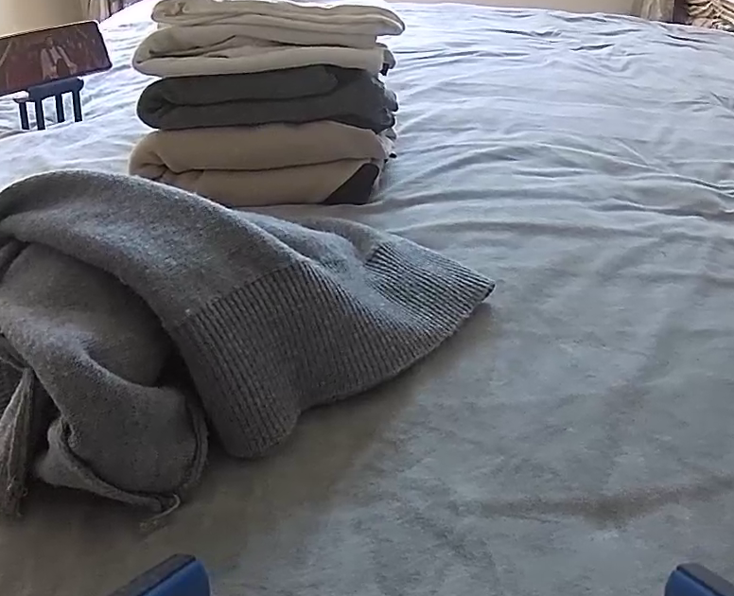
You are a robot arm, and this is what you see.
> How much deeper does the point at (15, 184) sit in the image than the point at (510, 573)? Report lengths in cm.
Estimated 6.7 cm.
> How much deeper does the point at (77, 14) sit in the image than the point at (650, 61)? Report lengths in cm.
Estimated 131.0 cm.
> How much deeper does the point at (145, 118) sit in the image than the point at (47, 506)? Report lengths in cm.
Estimated 23.3 cm.
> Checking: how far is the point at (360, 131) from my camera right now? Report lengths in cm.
It's roughly 49.3 cm from the lens.
